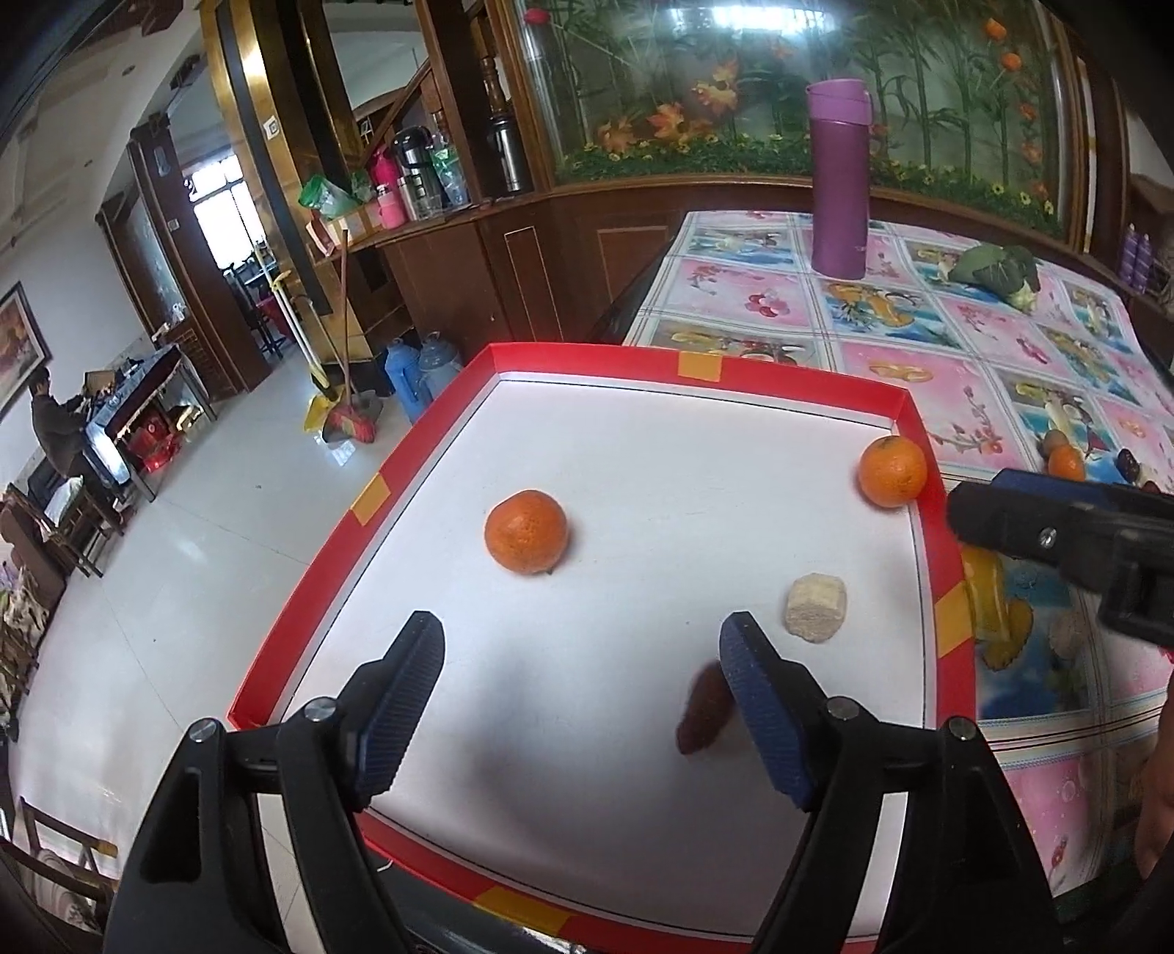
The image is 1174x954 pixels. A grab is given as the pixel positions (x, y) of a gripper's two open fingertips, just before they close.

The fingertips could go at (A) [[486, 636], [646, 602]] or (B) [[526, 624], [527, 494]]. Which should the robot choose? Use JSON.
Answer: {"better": "B", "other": "misses"}

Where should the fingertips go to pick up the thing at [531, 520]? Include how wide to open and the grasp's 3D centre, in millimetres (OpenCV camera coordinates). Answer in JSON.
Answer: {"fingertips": [[463, 568], [605, 539]], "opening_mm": 62, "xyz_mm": [-20, 24, 187]}

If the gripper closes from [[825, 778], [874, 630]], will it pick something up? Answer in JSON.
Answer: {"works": false, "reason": "misses"}

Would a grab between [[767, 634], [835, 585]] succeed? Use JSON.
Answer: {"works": true}

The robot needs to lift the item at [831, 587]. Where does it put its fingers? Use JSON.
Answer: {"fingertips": [[779, 683], [825, 555]]}

